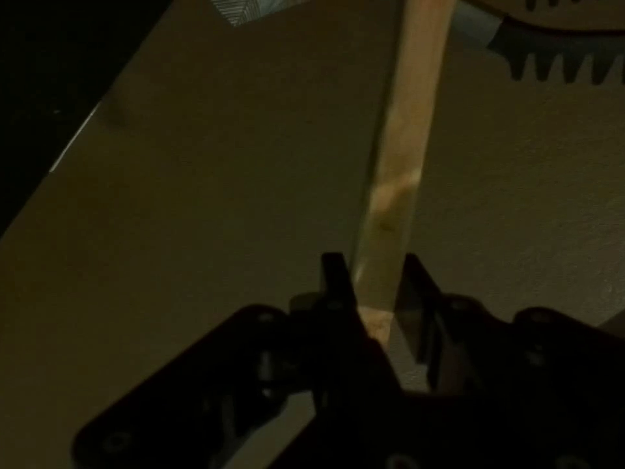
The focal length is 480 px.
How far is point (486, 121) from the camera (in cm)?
38.4
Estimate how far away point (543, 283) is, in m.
0.407
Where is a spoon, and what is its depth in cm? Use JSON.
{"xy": [402, 165], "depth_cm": 14.6}
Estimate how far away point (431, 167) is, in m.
0.398
